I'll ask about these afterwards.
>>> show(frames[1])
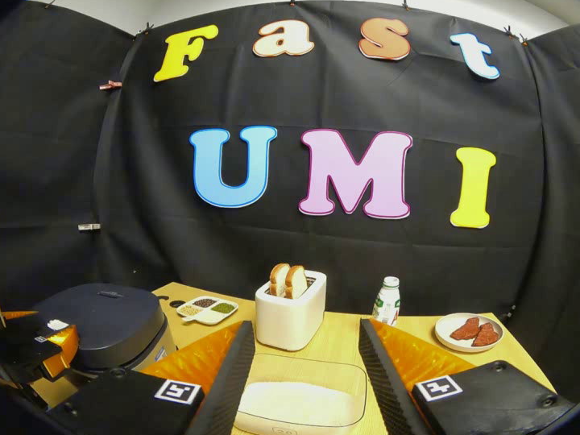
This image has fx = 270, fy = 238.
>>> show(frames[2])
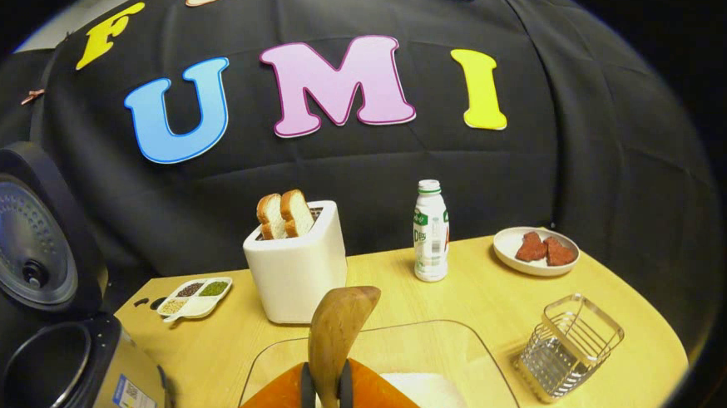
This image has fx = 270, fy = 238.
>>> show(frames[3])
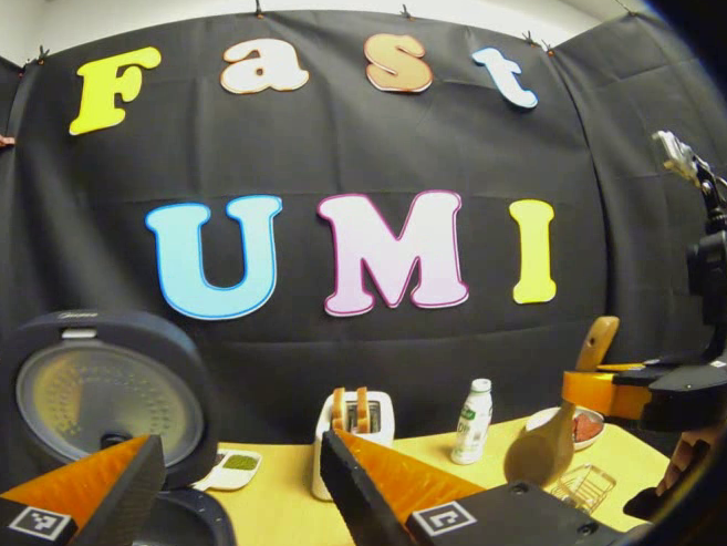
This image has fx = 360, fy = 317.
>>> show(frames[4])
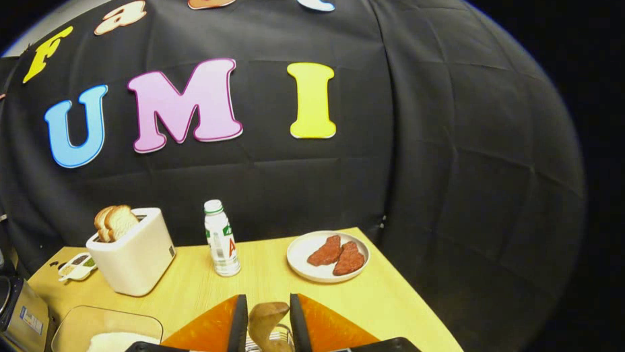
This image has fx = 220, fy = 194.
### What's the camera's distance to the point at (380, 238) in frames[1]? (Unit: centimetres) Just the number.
79.0

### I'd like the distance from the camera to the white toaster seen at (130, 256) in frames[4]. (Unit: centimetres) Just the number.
28.9

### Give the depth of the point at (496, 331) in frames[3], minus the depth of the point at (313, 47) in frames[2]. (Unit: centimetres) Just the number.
26.6

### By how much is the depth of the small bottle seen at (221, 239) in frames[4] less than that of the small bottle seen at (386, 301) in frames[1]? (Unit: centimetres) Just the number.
14.9

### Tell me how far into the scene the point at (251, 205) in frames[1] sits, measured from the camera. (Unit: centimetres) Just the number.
85.8

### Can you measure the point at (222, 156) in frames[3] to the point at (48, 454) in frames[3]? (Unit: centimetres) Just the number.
78.7

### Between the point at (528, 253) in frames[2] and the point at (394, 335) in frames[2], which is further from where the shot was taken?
point at (528, 253) in frames[2]

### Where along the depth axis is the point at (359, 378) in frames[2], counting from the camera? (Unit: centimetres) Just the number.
10.2

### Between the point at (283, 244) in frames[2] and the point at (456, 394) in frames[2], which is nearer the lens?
point at (456, 394) in frames[2]

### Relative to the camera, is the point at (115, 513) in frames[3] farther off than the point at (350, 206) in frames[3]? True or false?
False.

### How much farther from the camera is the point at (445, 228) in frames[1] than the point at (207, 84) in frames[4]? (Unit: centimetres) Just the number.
18.7

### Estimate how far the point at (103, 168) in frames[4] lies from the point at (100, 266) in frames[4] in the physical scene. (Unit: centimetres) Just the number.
40.8

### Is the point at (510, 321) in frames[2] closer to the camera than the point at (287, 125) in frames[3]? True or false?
True.

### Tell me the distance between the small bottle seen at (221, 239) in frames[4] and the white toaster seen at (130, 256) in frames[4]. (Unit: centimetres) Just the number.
20.9

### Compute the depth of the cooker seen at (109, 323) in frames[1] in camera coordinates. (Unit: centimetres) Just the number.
26.1

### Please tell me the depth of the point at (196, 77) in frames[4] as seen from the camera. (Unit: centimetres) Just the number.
54.0

